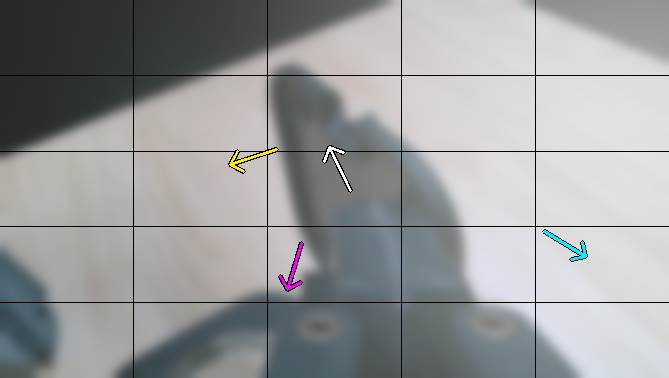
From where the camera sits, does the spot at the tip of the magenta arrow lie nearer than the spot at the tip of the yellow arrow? yes
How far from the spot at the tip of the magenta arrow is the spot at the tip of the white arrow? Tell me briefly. 14.7 cm or so.
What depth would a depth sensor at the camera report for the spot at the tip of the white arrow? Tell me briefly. Maybe 15.3 cm.
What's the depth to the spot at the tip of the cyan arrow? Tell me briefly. 26.8 cm from the camera.
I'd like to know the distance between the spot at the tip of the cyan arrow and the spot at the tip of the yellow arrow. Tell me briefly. Somewhere around 23.6 cm.
